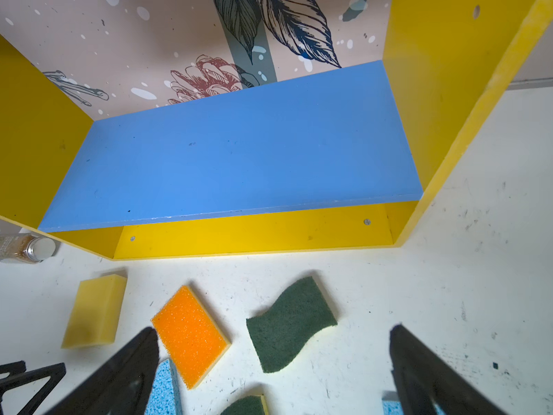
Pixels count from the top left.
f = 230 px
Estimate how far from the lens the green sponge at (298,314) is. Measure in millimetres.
~310 millimetres.
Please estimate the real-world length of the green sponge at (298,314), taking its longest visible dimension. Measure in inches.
~4.3 inches.
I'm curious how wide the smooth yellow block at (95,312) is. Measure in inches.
~3.1 inches.
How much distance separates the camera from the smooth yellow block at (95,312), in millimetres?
~376 millimetres.
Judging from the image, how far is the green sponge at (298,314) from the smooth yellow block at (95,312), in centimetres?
~32.8 centimetres.
